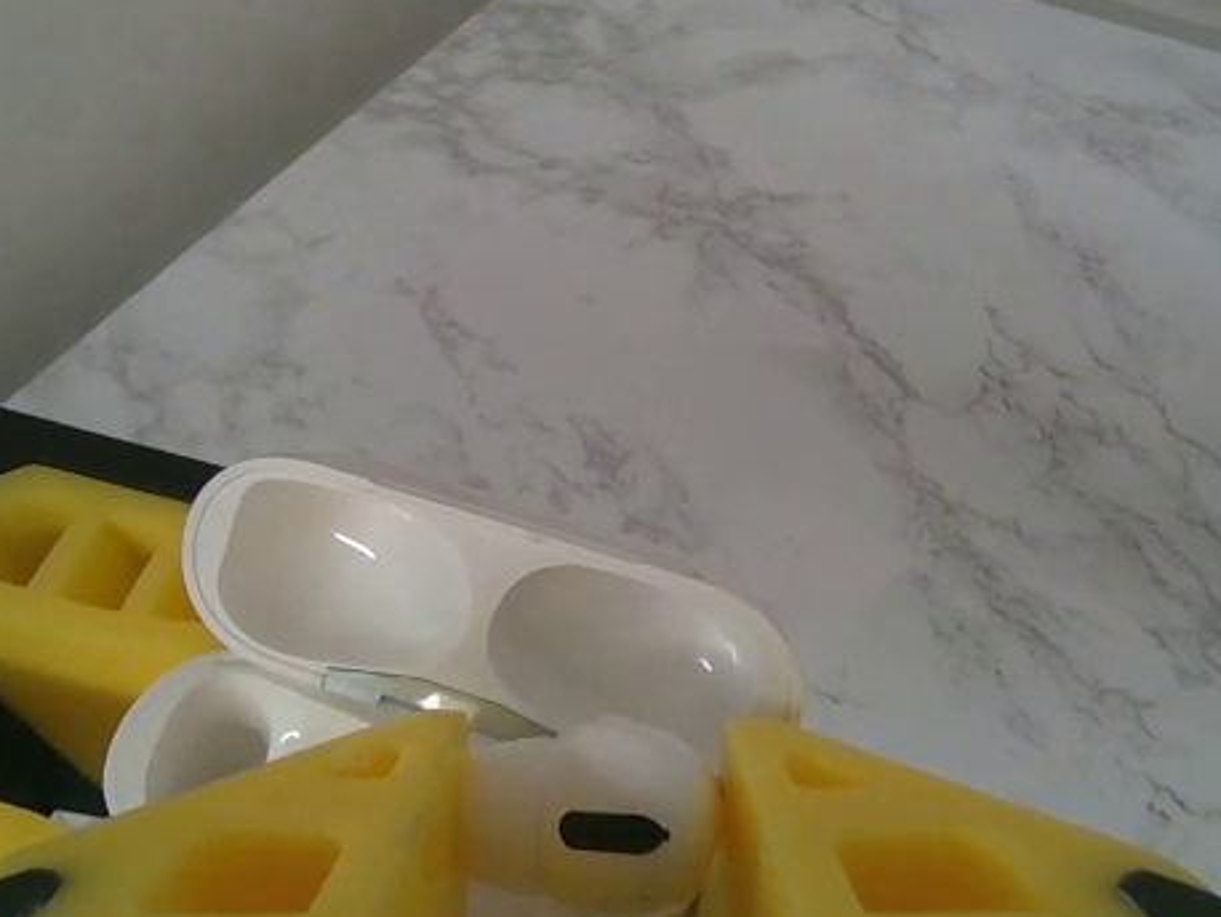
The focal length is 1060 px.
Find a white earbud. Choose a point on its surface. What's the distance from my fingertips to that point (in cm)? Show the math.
Where the fingertips would meet: pixel (591, 762), depth ≈ 9.3 cm
White earbud: pixel (574, 830), depth ≈ 8.3 cm
Ahead = object depth - fingertip depth = 8.3 - 9.3 = -1.0 cm
Right of the fingertips ≈ -0.1 cm
Down from the fingertips ≈ 0.1 cm
Distance = √(ahead² + right² + down²) = √((-1.0)² + (-0.1)² + 0.1²) = 1.0 cm
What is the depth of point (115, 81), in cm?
60.7
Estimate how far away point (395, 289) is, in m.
0.553
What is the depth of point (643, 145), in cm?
56.6
